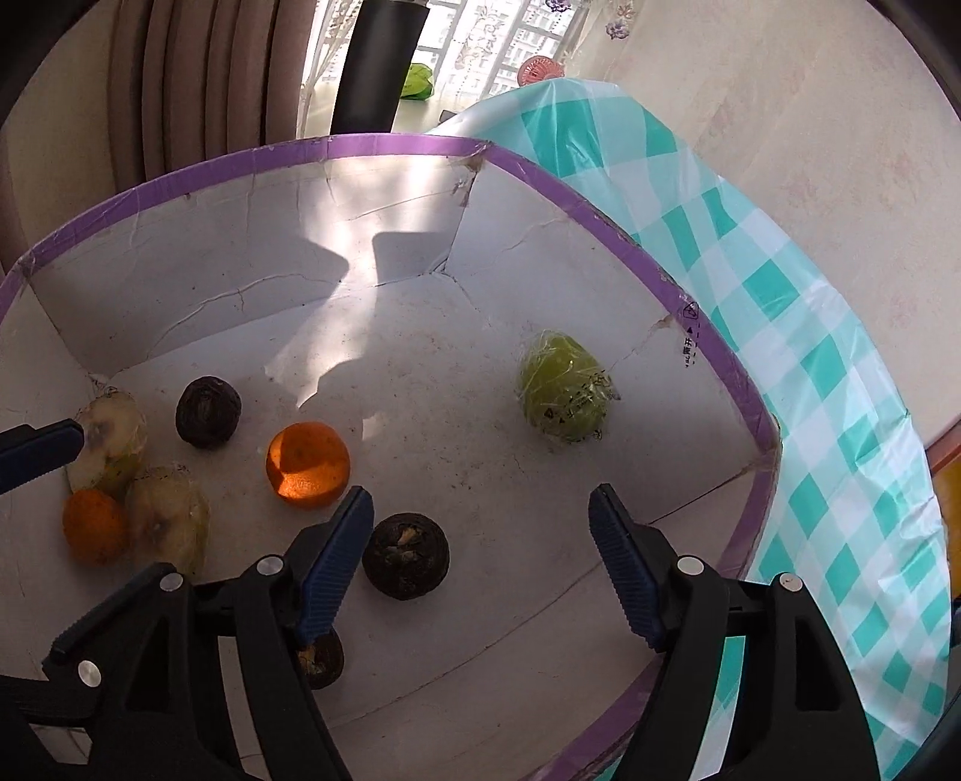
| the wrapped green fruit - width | 5.5 cm |
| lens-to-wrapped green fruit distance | 19.4 cm |
